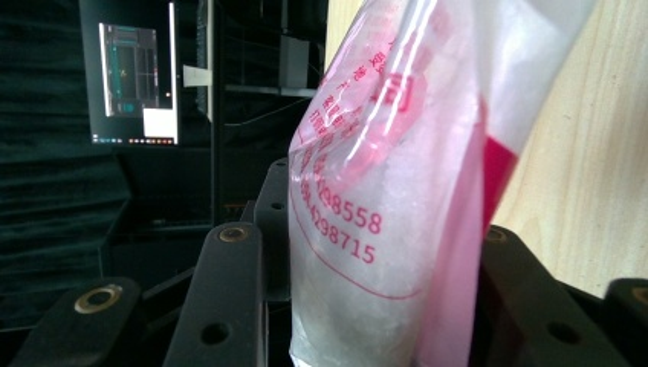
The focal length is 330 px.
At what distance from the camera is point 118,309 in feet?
0.180

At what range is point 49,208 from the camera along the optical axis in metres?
2.359

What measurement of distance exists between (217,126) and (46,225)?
2.035 metres

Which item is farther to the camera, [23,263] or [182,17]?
[23,263]

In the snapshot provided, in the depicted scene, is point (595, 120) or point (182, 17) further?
point (182, 17)

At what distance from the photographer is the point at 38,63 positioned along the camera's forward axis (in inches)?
83.63

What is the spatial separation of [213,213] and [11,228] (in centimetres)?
206.0

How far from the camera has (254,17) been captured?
1310 millimetres

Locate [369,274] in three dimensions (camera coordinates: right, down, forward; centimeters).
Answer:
(0.8, 1.7, 6.2)

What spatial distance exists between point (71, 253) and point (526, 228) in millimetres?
3067

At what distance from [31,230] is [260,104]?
1911 mm

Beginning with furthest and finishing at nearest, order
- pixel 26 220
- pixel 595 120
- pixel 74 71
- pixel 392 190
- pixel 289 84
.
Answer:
pixel 26 220, pixel 74 71, pixel 289 84, pixel 595 120, pixel 392 190

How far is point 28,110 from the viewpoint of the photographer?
2.178 m

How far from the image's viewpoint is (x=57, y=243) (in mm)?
2424

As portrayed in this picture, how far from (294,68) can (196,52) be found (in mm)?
700

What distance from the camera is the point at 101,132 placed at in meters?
1.909

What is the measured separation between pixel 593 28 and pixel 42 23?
285.8cm

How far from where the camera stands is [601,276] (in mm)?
166

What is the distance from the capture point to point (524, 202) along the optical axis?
20.3 centimetres

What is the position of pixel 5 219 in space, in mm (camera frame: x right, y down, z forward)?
(-2224, 249, 2301)

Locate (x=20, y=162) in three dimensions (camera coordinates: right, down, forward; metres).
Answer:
(-2.066, -0.143, 2.241)

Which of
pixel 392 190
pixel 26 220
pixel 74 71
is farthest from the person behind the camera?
pixel 26 220
